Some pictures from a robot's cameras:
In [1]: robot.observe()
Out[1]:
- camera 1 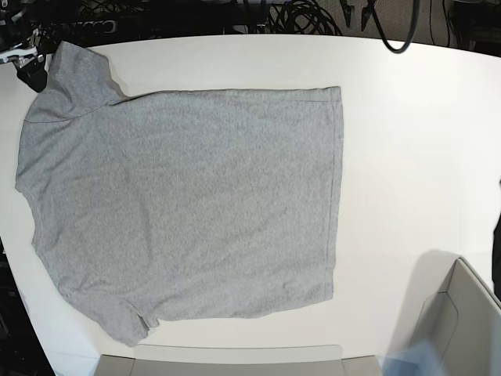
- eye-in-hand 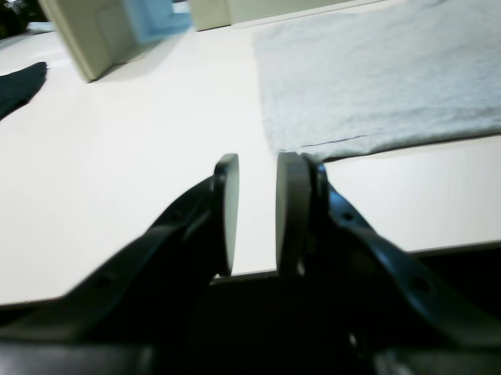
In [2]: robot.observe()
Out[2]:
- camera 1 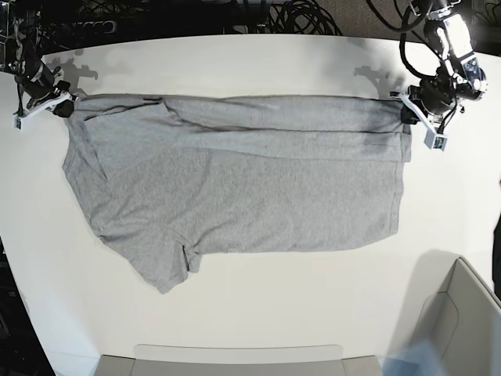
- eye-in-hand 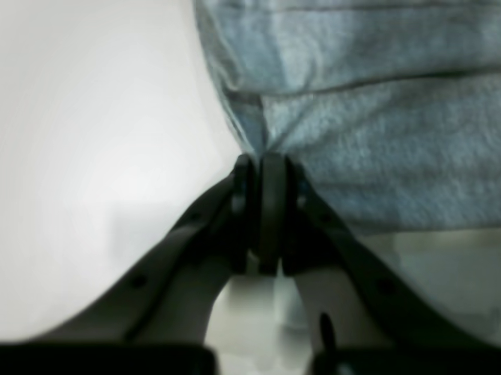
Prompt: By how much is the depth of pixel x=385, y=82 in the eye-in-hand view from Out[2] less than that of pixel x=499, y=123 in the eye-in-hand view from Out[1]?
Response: 11.7 centimetres.

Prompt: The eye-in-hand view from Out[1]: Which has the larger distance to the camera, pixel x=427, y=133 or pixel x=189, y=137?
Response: Pixel x=189, y=137.

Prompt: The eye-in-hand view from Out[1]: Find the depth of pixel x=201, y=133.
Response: 34.6 centimetres.

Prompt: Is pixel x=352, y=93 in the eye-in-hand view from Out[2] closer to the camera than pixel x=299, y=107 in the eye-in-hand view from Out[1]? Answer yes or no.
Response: Yes.

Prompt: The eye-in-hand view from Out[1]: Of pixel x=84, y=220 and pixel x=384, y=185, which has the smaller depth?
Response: Pixel x=384, y=185.

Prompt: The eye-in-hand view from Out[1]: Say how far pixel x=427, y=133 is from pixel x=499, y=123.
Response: 6.2 centimetres.

